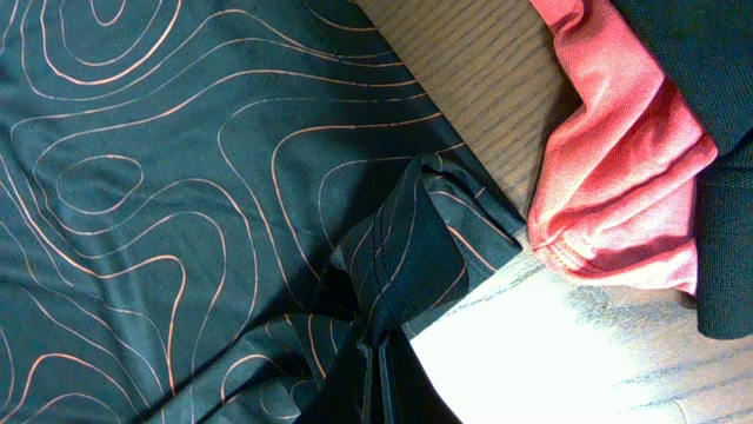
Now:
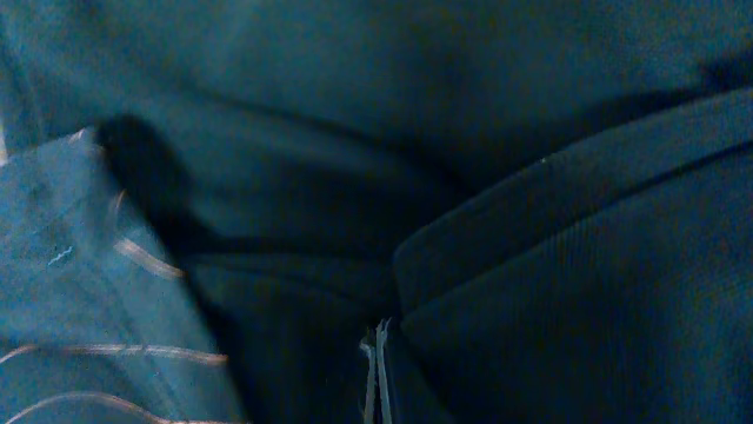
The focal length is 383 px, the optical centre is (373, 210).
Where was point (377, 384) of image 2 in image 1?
on the gripper
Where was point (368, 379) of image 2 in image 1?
on the gripper
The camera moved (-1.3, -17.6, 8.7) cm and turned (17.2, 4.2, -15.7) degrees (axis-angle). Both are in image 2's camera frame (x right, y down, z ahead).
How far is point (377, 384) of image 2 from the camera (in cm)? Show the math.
In image 1: it moves with the camera, so can't triangulate
Depth by eye ≈ 6.6 cm
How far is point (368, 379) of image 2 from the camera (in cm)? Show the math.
In image 1: it moves with the camera, so can't triangulate
Depth by eye ≈ 6.7 cm
